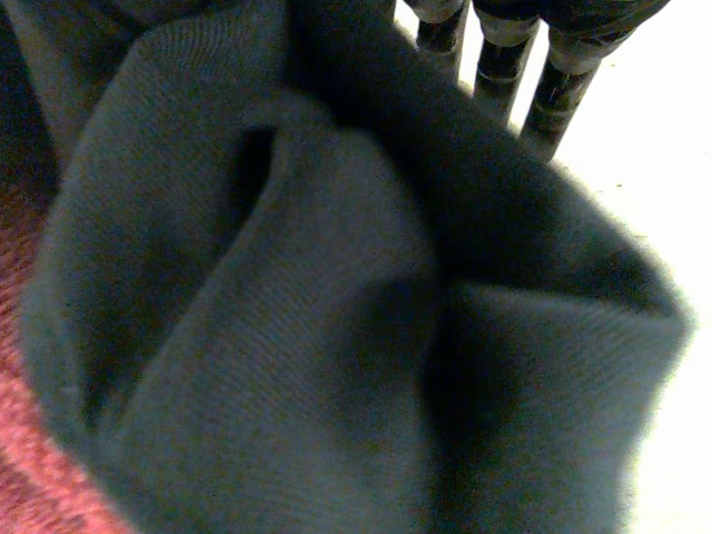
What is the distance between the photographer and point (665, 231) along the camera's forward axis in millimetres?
484

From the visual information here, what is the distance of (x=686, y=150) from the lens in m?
0.481

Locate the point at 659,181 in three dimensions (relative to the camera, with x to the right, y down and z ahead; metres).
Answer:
(0.342, -0.091, 0.484)

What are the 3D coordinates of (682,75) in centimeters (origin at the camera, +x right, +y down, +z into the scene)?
(36.5, -20.8, 47.9)

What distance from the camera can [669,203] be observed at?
48.3 cm

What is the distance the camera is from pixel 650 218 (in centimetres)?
48.5

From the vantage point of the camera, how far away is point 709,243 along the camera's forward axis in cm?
48.1

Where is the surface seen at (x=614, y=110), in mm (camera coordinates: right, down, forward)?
(293, -171, 485)

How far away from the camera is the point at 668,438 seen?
489 mm

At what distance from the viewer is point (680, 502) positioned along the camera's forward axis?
0.490 m

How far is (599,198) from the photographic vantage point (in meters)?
0.489

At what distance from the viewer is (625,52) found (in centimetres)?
48.2

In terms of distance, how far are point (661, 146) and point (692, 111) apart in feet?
0.161
